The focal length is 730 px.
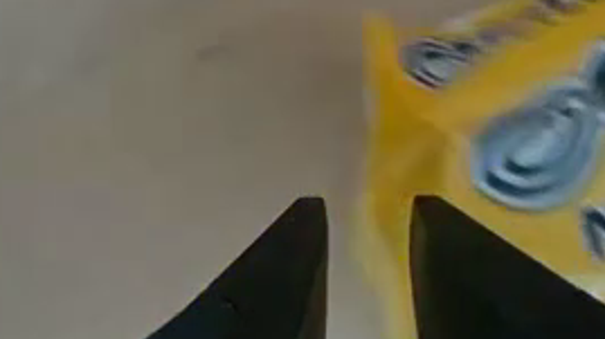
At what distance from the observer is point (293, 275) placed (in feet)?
0.261

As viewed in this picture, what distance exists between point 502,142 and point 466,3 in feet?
0.117

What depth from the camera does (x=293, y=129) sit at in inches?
5.36

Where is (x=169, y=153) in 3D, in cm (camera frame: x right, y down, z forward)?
(-2.4, -0.3, 13.3)

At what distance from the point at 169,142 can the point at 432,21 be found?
0.175ft

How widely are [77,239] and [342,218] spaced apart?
0.050 metres

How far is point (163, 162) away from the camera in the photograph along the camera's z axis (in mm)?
133

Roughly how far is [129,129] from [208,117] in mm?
14

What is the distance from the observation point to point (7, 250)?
0.435 feet

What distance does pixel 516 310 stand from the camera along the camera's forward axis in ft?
0.235

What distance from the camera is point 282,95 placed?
0.438 ft

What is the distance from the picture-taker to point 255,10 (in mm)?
127

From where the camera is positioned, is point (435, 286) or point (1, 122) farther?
point (1, 122)

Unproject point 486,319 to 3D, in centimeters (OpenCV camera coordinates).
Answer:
(1.8, 1.5, 7.4)

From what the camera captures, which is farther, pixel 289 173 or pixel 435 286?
pixel 289 173

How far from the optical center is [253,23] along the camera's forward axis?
0.418 feet

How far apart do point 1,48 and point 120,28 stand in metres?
0.020

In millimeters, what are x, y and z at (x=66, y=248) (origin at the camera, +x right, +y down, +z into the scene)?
(-43, 14, 135)

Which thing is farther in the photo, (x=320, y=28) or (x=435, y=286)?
(x=320, y=28)

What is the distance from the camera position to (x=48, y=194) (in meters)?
0.131
